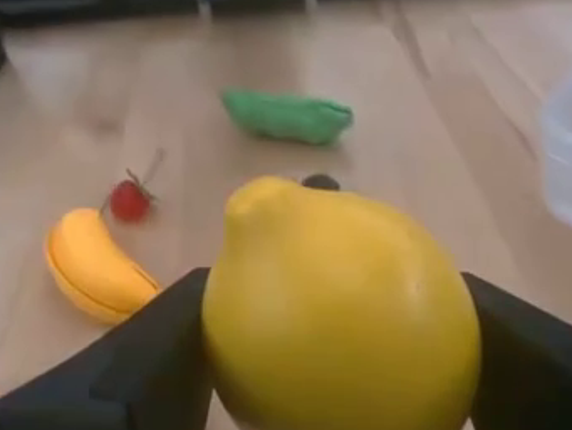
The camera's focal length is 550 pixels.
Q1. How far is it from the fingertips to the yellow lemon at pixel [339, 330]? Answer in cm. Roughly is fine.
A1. 4 centimeters.

